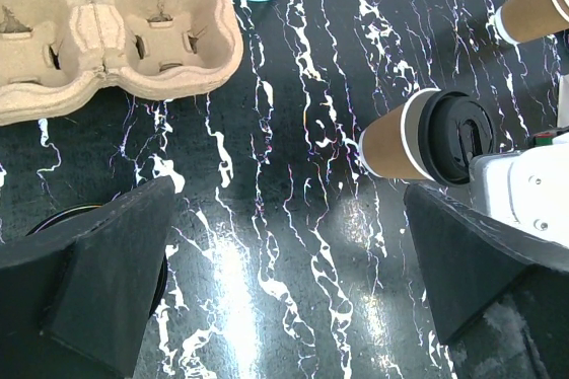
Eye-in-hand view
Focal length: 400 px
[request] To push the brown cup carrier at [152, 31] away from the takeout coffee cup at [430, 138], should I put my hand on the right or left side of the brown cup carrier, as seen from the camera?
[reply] right
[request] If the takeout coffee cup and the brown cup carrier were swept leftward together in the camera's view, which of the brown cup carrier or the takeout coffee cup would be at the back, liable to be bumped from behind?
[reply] the takeout coffee cup
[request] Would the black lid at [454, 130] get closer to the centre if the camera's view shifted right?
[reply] yes
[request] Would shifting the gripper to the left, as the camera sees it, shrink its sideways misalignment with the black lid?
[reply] no
